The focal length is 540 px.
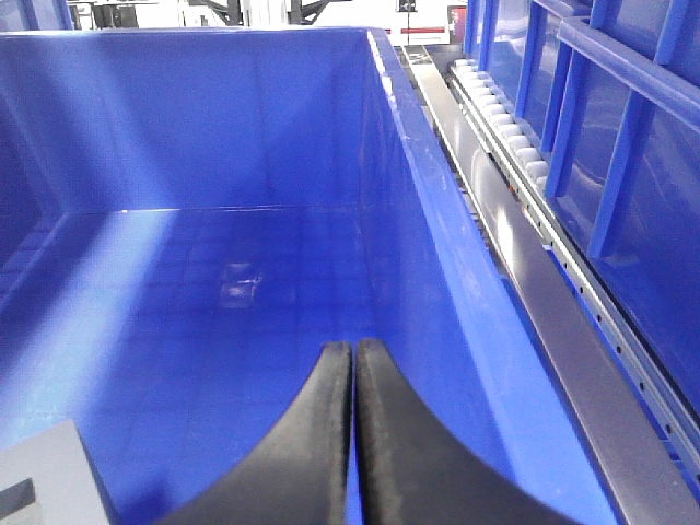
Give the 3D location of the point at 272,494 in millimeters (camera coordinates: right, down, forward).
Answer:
(-9, 29, 64)

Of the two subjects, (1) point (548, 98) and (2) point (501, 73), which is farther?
(2) point (501, 73)

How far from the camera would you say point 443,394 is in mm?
189

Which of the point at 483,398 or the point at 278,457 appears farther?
the point at 483,398

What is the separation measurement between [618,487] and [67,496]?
9.91 inches

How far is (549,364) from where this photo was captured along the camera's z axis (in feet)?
1.156

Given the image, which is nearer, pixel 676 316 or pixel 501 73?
pixel 676 316

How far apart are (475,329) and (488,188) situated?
0.414 m

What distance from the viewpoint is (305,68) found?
0.470 m

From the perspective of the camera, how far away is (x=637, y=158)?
0.388 meters

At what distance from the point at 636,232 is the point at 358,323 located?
0.700ft

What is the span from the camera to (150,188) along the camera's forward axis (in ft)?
1.735

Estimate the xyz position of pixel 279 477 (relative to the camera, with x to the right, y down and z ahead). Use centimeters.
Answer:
(-0.8, 2.9, 6.8)

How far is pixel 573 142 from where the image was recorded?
0.491 meters

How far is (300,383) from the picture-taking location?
0.357 metres

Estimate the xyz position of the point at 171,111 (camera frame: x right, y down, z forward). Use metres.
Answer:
(-0.157, -0.120, 0.486)

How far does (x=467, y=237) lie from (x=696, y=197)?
0.212 m

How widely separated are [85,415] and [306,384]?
29.7cm

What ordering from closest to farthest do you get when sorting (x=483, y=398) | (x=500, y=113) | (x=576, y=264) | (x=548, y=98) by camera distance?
(x=483, y=398) < (x=576, y=264) < (x=548, y=98) < (x=500, y=113)

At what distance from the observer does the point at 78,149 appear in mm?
503

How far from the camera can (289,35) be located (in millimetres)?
456

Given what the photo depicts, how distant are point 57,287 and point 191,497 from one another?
0.239 m

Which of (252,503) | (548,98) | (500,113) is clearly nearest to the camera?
(252,503)
